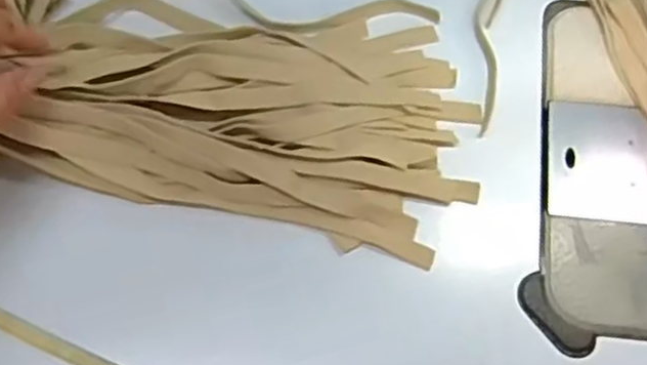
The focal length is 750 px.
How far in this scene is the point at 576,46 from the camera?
402mm

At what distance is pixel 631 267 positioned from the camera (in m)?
0.358

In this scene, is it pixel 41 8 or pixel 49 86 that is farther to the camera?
pixel 41 8

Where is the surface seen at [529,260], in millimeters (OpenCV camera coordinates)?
(99, 38, 362)

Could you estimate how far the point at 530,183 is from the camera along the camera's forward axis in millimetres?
376

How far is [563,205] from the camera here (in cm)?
37.1

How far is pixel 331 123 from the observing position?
373 mm

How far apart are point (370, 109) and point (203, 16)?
4.24 inches

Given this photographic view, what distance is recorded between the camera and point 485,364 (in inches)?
13.57

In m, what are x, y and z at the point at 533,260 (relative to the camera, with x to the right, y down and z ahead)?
(0.101, 0.038, 0.362)

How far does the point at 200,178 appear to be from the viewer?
0.368 m

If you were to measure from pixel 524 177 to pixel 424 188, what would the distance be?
0.169 ft

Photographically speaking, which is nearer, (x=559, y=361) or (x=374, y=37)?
(x=559, y=361)

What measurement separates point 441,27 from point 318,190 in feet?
0.396

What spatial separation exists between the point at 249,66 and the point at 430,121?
0.315 ft

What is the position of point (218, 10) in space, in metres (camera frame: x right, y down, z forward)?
(-0.057, -0.093, 0.411)

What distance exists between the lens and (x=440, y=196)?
1.219ft

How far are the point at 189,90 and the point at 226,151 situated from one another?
4.0 centimetres

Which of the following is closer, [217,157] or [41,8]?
[217,157]

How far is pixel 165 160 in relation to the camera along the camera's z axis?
0.367m

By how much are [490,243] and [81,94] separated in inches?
8.33
